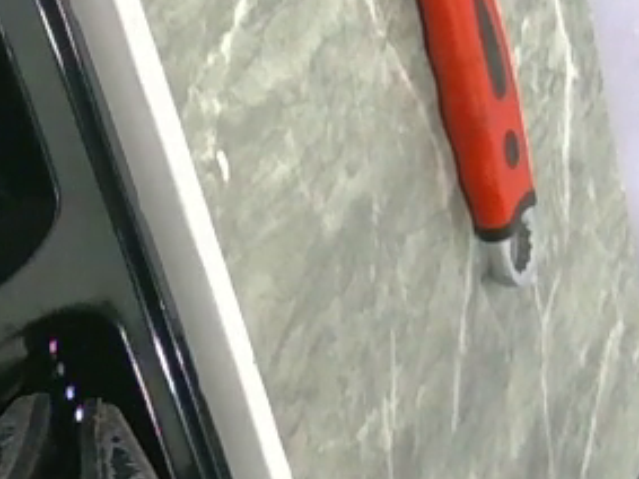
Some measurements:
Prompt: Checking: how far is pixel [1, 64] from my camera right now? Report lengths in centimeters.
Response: ~14 centimeters

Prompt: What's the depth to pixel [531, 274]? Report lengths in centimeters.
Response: ~41 centimeters

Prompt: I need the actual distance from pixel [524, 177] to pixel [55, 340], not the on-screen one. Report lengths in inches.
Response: ~10 inches

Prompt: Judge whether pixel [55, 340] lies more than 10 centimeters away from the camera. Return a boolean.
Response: true

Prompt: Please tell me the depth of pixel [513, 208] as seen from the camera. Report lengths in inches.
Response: ~15 inches

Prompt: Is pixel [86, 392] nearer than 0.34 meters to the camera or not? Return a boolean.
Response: true

